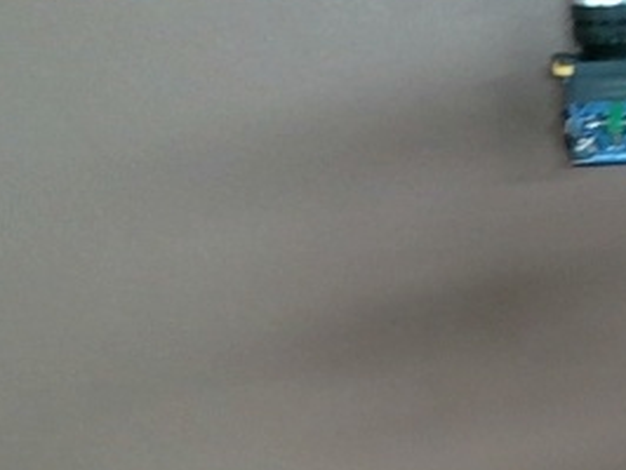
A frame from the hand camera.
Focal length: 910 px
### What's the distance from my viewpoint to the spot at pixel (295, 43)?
Looks like 37.4 centimeters.

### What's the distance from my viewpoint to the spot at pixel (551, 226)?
Looks like 37.3 centimeters.

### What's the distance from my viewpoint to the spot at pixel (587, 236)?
Looks like 37.2 centimeters.

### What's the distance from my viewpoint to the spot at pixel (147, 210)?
Looks like 40.3 centimeters.

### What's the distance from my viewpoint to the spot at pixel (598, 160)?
Looks like 33.8 centimeters.

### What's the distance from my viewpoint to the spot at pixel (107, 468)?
Looks like 44.0 centimeters.

